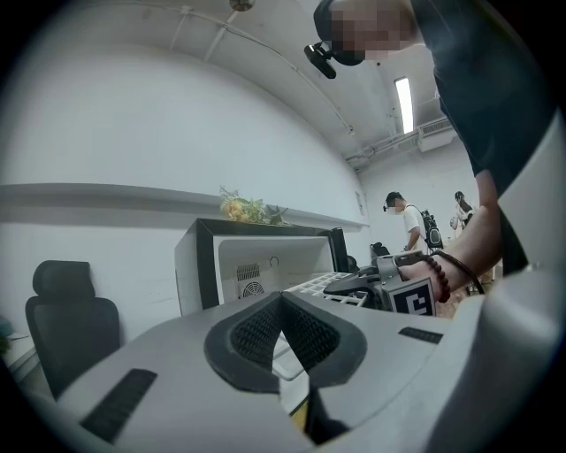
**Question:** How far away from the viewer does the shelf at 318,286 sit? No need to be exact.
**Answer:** Around 0.27 meters.

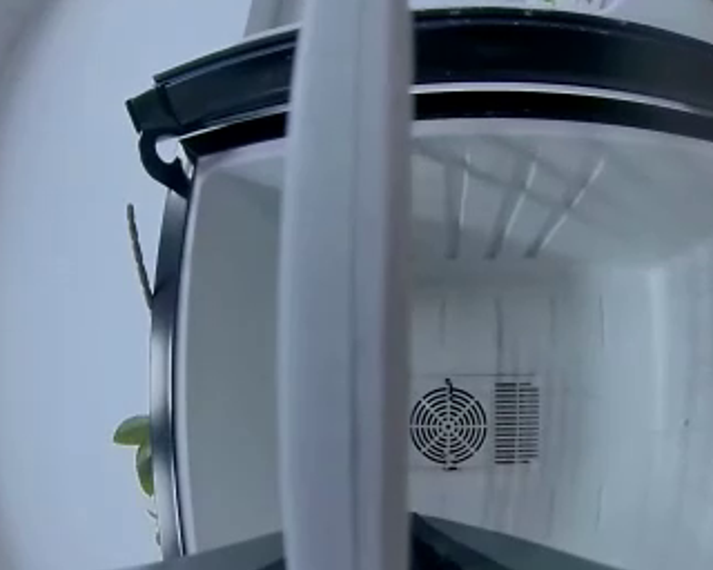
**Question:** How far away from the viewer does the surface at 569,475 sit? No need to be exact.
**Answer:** Around 0.28 meters.

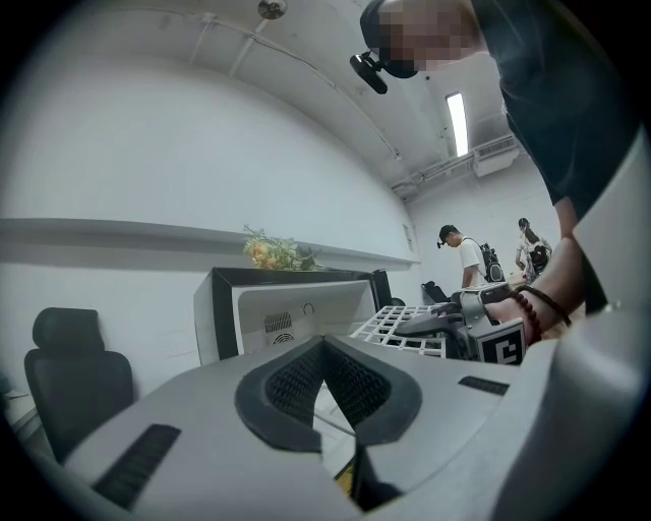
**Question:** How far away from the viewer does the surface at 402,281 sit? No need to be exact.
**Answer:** Around 2.18 meters.

